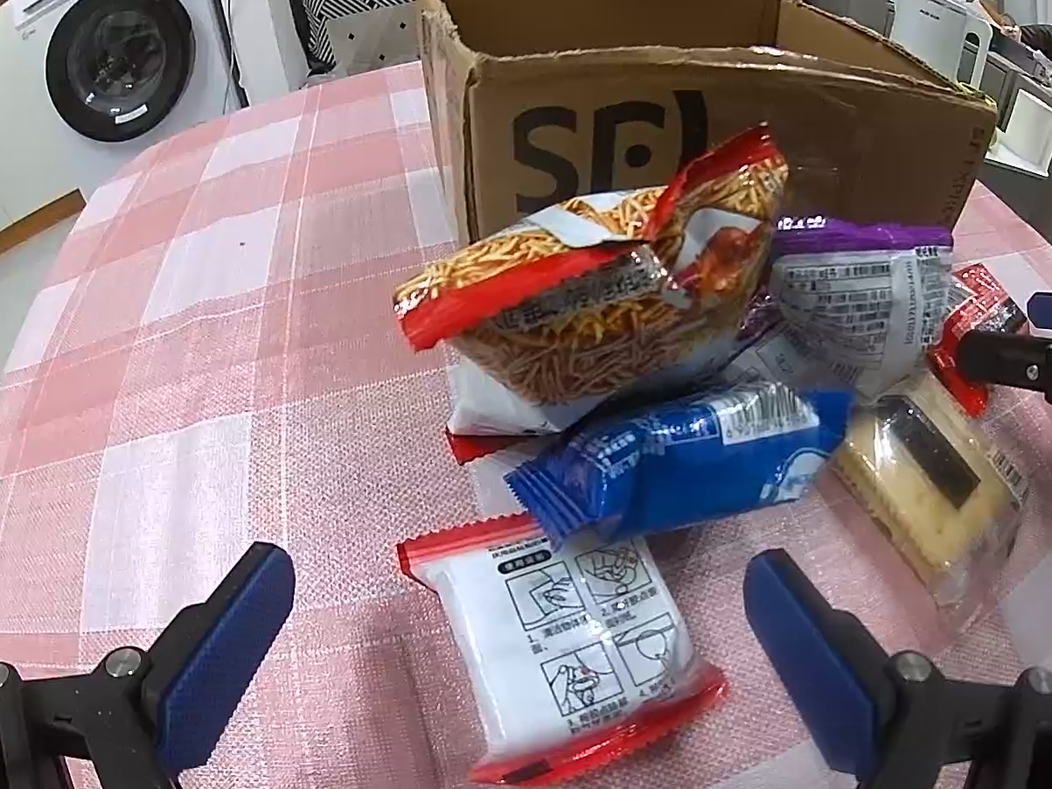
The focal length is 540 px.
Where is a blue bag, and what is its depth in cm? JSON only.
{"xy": [729, 450], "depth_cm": 11.9}
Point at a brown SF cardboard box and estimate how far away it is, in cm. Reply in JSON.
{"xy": [559, 87], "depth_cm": 12.0}
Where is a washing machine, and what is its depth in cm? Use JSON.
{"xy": [131, 11], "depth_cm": 93.5}
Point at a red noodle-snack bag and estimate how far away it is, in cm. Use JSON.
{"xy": [593, 296], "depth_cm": 10.1}
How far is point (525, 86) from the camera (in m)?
0.118
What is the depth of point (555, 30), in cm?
24.1
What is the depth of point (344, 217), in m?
0.278
